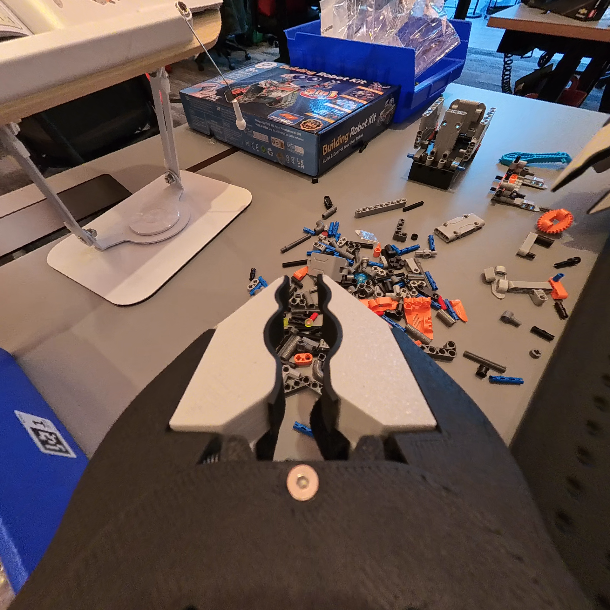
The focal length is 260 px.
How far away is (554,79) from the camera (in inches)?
45.77

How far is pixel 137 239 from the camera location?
1.019ft

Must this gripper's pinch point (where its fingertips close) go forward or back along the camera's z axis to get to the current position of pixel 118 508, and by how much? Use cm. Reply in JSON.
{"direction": "back", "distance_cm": 10.3}

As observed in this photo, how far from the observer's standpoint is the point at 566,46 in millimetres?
1084

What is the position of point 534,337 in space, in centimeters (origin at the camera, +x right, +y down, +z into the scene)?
(20.4, 2.9, 22.7)

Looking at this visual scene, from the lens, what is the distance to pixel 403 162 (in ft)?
1.311

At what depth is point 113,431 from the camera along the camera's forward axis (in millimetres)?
62

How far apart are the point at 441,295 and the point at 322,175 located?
0.841 feet

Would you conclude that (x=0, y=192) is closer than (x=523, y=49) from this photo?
No

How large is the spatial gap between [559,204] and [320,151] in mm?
317

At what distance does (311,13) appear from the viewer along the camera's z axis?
2114mm

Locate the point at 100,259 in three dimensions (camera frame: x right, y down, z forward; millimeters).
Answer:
(-239, -53, 300)

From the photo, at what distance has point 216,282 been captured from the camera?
0.278 meters

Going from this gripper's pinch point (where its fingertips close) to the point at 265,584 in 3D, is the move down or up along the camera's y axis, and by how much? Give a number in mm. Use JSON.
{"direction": "down", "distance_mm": 57}

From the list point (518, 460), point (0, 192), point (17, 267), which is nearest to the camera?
point (518, 460)

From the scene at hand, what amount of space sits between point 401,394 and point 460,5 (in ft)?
5.697

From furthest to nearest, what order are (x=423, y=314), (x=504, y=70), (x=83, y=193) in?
(x=504, y=70), (x=83, y=193), (x=423, y=314)

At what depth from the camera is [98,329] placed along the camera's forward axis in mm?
251

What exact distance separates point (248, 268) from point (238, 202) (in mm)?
124

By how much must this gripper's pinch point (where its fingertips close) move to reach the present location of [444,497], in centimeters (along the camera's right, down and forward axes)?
(2.6, 5.1, -10.5)

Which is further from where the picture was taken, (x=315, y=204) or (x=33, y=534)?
(x=315, y=204)

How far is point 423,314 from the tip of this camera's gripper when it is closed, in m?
0.147

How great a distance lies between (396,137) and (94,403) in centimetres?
55.3

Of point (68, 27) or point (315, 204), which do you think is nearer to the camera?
point (68, 27)

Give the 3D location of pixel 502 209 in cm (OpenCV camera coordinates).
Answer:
(25.2, -12.1, 32.6)

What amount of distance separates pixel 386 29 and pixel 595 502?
0.687m

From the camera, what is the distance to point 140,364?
0.749ft
